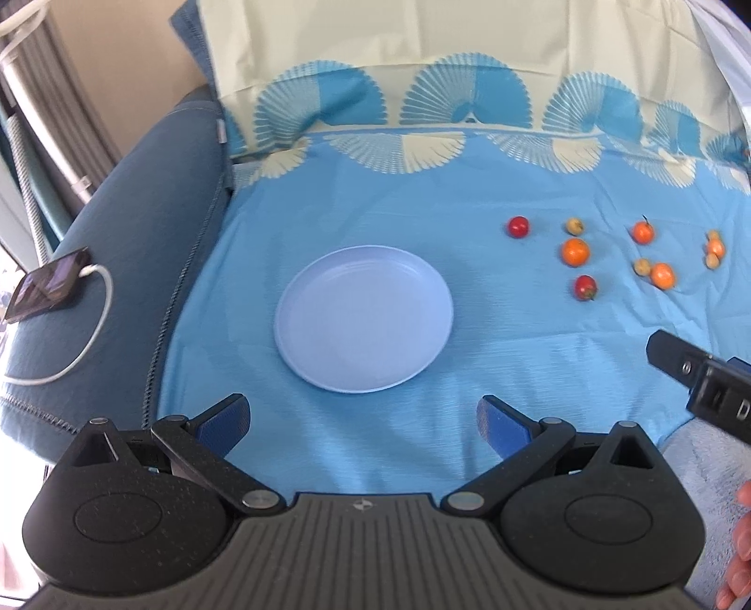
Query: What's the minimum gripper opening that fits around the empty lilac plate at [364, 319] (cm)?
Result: About 19.8 centimeters.
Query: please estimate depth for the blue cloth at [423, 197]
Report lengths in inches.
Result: About 20.1 inches.
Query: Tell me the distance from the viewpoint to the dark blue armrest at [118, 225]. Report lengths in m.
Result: About 0.351 meters.
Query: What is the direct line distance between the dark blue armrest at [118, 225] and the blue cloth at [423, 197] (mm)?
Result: About 437 millimeters.
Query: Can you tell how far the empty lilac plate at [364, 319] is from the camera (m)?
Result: About 0.398 meters.
